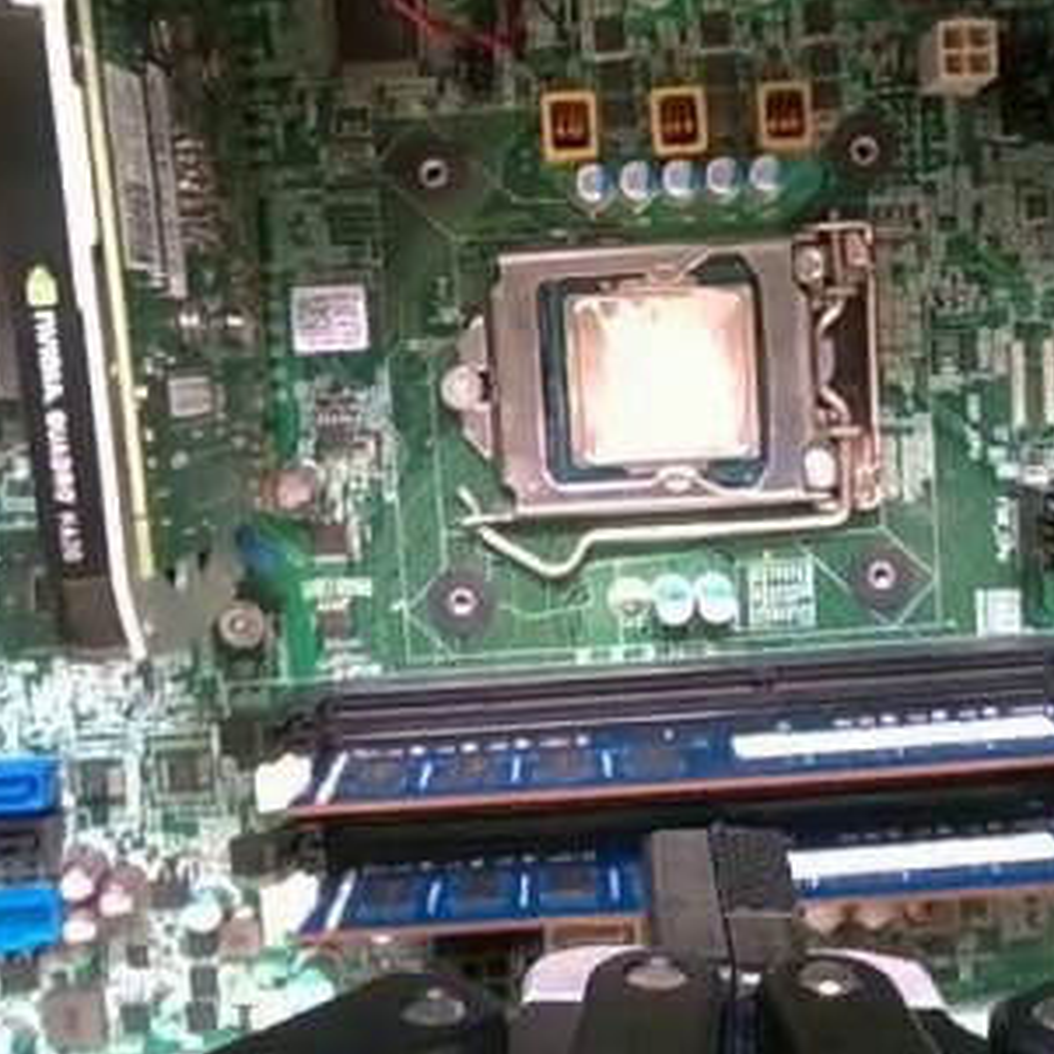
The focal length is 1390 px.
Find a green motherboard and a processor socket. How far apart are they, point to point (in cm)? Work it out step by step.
Green motherboard: at (730, 1), depth ≈ 24.0 cm
Processor socket: at (660, 379), depth ≈ 23.9 cm
Gap across the image ≈ 6.7 cm
Depth gap = 24.0 - 23.9 = 0.1 cm
Distance = √(gap across the image² + depth gap²) = √(6.7² + 0.1²) = 6.7 cm
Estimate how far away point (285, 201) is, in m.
0.241
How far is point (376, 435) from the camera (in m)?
0.244
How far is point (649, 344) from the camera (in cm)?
23.9
